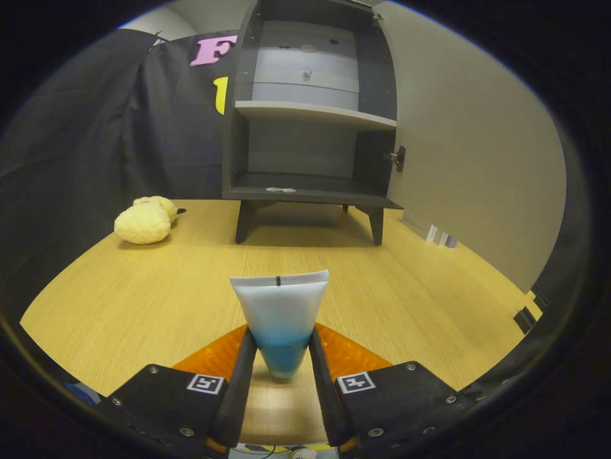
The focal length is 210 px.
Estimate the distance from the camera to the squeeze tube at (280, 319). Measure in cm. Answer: approx. 10.3 centimetres
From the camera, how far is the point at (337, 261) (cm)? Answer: approx. 41.1 centimetres
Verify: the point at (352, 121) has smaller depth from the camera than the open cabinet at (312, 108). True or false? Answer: false
